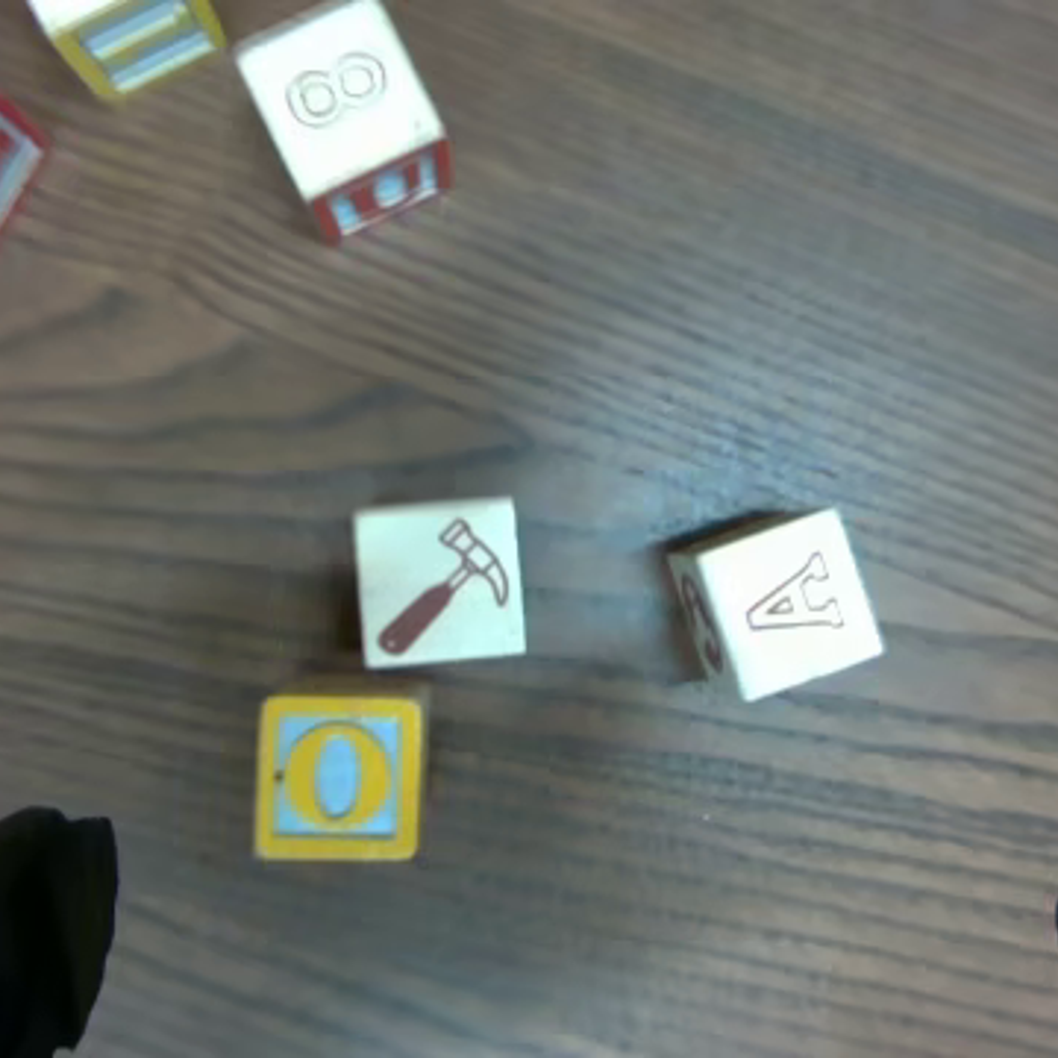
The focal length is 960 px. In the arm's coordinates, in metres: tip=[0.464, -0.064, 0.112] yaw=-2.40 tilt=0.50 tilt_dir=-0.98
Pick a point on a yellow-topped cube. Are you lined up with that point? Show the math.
Yellow-topped cube: pixel (345, 730)
Spot straight below the gripper: (504, 705)
Error right in the picture ~ -0.030 m
Error up in the picture ~ -0.001 m
Picture right, in the arm's axes = (cos(yaw), sin(yaw)) = (cos(-2.40), sin(-2.40)) = (-0.737, -0.675)
Picture up, in the arm's axes = (-sin(yaw), cos(yaw)) = (0.675, -0.737)
Move = error right * picture right + error up * picture up = -0.030 * (-0.737, -0.675) + (-0.001) * (0.675, -0.737) = (0.021, 0.021) m
Goal = tip + move = (0.464, -0.064) + (0.021, 0.021) = (0.485, -0.043) m
Length of the move = sqrt(0.021**2 + 0.021**2) = 0.030 m
Lined up (within 0.02 m)? 0.030 >= 0.02, so no
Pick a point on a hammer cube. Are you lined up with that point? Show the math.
Hammer cube: pixel (436, 548)
Spot straight below the gripper: (504, 705)
Error right in the picture ~ -0.014 m
Error up in the picture ~ 0.033 m
Picture right, in the arm's axes = (cos(yaw), sin(yaw)) = (cos(-2.40), sin(-2.40)) = (-0.737, -0.675)
Picture up, in the arm's axes = (-sin(yaw), cos(yaw)) = (0.675, -0.737)
Move = error right * picture right + error up * picture up = -0.014 * (-0.737, -0.675) + 0.033 * (0.675, -0.737) = (0.033, -0.015) m
Goal = tip + move = (0.464, -0.064) + (0.033, -0.015) = (0.497, -0.079) m
Length of the move = sqrt(0.033**2 + (-0.015)**2) = 0.036 m
Lined up (within 0.02 m)? 0.036 >= 0.02, so no
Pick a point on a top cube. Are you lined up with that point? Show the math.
Top cube: pixel (127, 42)
Spot straight below the gripper: (504, 705)
Error right in the picture ~ -0.077 m
Error up in the picture ~ 0.135 m
Picture right, in the arm's axes = (cos(yaw), sin(yaw)) = (cos(-2.40), sin(-2.40)) = (-0.737, -0.675)
Picture up, in the arm's axes = (-sin(yaw), cos(yaw)) = (0.675, -0.737)
Move = error right * picture right + error up * picture up = -0.077 * (-0.737, -0.675) + 0.135 * (0.675, -0.737) = (0.148, -0.048) m
Goal = tip + move = (0.464, -0.064) + (0.148, -0.048) = (0.612, -0.112) m
Length of the move = sqrt(0.148**2 + (-0.048)**2) = 0.156 m
Lined up (within 0.02 m)? 0.156 >= 0.02, so no
